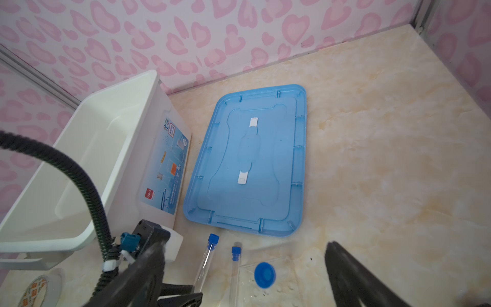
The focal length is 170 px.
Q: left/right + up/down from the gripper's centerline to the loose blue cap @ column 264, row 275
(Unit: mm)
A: In the wrist camera view, aligning the jaws with the loose blue cap @ column 264, row 275 takes a move of 17 mm to the right and 52 mm down.
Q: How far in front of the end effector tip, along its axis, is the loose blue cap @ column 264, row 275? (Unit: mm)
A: The forward offset of the loose blue cap @ column 264, row 275 from the gripper's fingertips along the tool axis is 19 mm.
